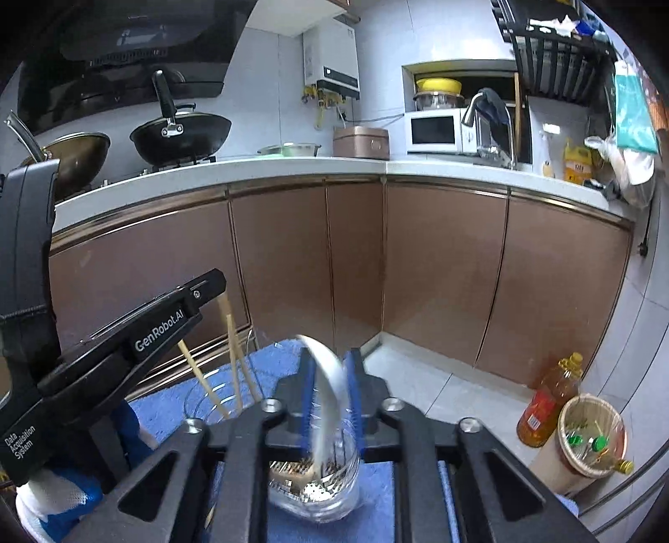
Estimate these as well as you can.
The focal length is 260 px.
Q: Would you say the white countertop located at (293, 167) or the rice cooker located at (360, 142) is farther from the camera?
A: The rice cooker.
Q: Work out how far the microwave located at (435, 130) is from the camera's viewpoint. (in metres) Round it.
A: Roughly 1.07 metres.
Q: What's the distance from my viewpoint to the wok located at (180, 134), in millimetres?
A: Roughly 485 millimetres.
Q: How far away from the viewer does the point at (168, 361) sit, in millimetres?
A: Roughly 460 millimetres.
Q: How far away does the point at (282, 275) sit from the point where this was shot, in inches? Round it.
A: Roughly 26 inches.
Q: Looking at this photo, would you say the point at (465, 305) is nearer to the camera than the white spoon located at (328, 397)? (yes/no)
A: No.
